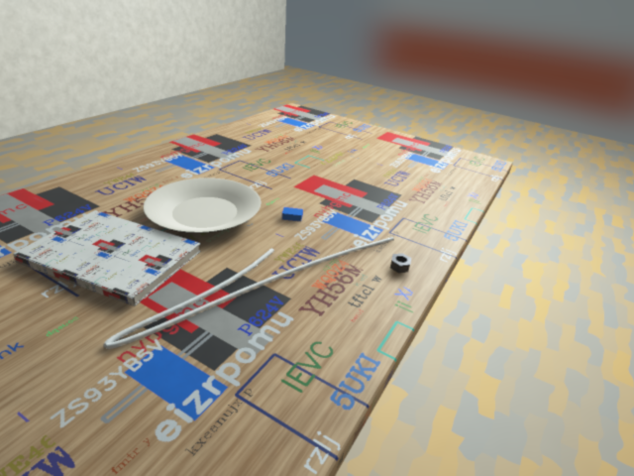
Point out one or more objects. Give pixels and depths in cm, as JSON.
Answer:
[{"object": "block", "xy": [292, 214], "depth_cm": 63.6}, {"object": "plate", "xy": [202, 204], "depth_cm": 65.6}, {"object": "nut", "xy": [400, 263], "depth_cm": 54.4}, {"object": "book", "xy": [110, 256], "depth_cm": 51.6}]

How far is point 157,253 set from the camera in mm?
528

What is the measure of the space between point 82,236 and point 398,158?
0.62m

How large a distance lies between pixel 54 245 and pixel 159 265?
0.14 m

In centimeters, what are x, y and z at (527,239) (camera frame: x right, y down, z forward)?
(114.5, 0.8, 218.1)

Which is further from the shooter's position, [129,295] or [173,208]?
[173,208]

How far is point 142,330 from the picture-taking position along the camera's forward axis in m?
0.44

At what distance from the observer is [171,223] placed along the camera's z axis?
59.2 centimetres

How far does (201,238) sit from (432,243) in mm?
337

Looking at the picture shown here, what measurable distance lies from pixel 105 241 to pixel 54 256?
0.184 feet

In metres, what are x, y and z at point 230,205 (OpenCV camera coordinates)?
(-0.136, -0.051, 0.660)

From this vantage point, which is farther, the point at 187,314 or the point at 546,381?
the point at 546,381

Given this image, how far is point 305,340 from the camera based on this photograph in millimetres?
439

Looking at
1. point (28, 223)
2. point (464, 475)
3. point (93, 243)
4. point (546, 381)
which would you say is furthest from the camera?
point (546, 381)

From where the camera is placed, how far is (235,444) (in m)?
0.34

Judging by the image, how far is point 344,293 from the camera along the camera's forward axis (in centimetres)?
50.7

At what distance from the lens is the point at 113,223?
1.894 feet

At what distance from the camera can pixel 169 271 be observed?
1.676 ft
